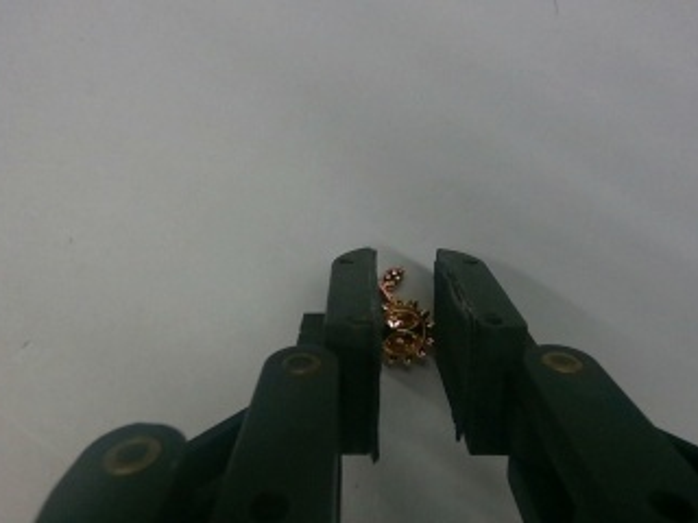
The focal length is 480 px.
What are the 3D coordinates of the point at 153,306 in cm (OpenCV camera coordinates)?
(-4.6, 1.1, 11.4)

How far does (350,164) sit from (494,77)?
42 millimetres

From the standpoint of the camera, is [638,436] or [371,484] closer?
[638,436]

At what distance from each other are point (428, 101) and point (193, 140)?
59mm

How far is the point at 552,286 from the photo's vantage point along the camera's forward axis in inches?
4.31

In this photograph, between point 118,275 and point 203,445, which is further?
point 118,275

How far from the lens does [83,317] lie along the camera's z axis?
11.5 centimetres

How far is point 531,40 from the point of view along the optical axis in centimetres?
11.7

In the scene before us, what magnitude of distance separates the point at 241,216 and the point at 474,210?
0.056 meters

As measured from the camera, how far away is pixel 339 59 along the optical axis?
0.119 metres

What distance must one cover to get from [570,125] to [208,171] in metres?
0.089

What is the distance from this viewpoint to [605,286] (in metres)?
0.109

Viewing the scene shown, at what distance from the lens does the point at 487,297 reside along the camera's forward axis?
7.8 cm

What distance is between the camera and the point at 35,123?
0.121 meters

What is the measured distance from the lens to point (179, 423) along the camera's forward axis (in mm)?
110

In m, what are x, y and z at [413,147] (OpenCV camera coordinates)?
(0.016, -0.028, 0.115)

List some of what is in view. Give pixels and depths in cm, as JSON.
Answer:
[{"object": "tiny gold trinket", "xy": [404, 325], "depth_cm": 9.2}]
